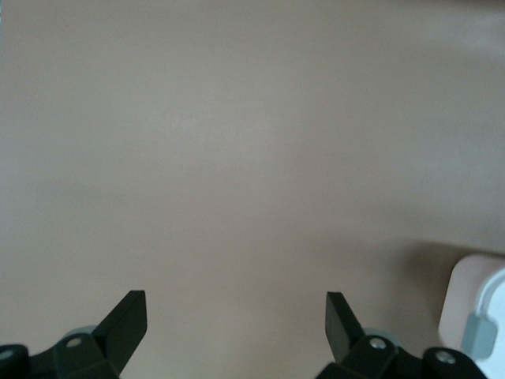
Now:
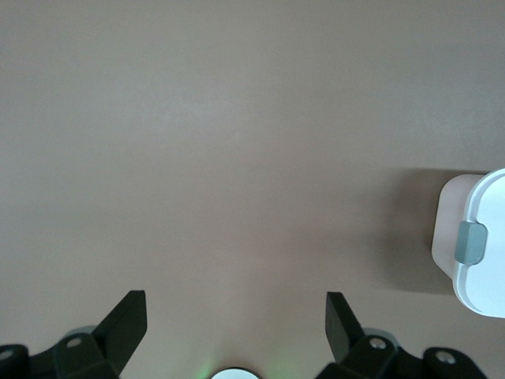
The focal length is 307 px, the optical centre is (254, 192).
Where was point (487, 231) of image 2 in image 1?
[497, 329]
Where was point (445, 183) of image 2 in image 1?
[458, 260]
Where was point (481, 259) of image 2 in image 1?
[490, 356]
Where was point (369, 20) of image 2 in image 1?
[394, 92]
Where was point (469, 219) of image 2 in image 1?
[478, 312]
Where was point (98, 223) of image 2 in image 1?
[110, 254]
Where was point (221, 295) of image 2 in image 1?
[220, 341]
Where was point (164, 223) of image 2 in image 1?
[173, 263]
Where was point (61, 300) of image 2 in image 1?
[67, 324]
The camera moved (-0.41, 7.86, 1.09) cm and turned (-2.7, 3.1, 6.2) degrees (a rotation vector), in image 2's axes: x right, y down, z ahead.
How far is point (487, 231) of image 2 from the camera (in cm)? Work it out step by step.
In image 1: (497, 329)
Lens distortion: small
Corrected for the turn = (497, 329) rotated by (2.7, -3.1, -6.2) degrees = (479, 283)
Disparity in y = 283 - 231 = 52 px
Pixels from centre = 283 - 192 = 91 px
Depth = (focal length * move down - pixels from centre * move ahead) / disparity = (307 * 7.86 - 91 * 1.09) / 52 = (2413.02 - 99.19) / 52 = 2313.83 / 52 = 44.5 cm
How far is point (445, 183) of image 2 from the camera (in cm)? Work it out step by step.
In image 1: (458, 260)
Lens distortion: small
Corrected for the turn = (458, 260) rotated by (2.7, -3.1, -6.2) degrees = (439, 222)
Disparity in y = 222 - 183 = 39 px
Pixels from centre = 222 - 192 = 30 px
Depth = (focal length * move down - pixels from centre * move ahead) / disparity = (307 * 7.86 - 30 * 1.09) / 39 = (2413.02 - 32.7) / 39 = 2380.32 / 39 = 61.0 cm
